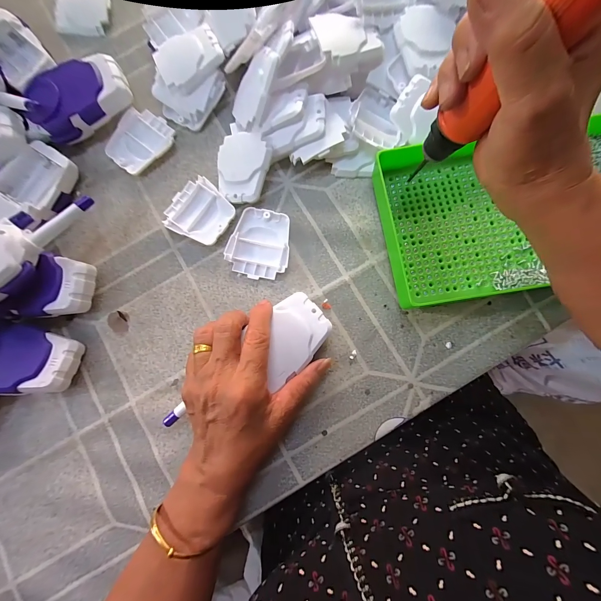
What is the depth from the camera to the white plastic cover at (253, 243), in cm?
28.3
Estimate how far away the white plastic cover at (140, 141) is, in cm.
29.6
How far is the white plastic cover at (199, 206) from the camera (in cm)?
28.8
